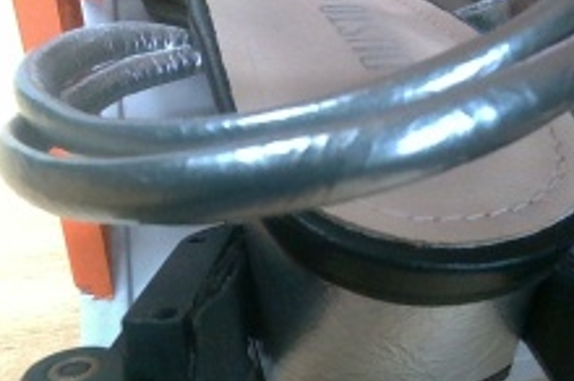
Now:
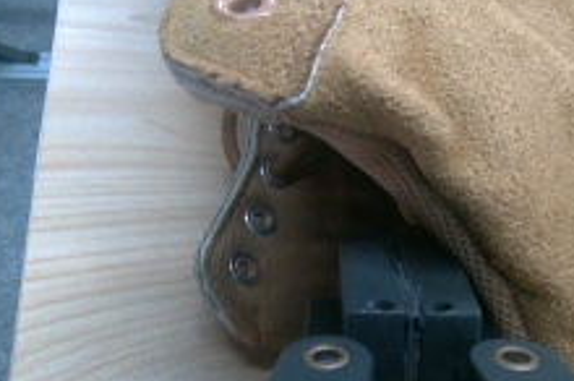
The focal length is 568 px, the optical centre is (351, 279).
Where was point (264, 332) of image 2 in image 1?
out of view
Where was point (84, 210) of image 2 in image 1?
out of view
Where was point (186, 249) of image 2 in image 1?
out of view
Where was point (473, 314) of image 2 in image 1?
on the gripper
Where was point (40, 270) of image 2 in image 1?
out of view
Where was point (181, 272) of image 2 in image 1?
out of view
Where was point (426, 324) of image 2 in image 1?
on the gripper
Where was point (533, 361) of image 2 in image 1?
on the gripper
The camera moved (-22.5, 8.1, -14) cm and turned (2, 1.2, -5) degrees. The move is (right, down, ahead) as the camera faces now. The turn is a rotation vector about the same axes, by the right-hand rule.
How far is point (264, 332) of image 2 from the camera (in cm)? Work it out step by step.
Match in image 1: out of view, so can't triangulate
Depth ≈ 13.7 cm
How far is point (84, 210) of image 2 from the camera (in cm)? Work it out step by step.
Match in image 1: out of view, so can't triangulate
Depth ≈ 16.6 cm
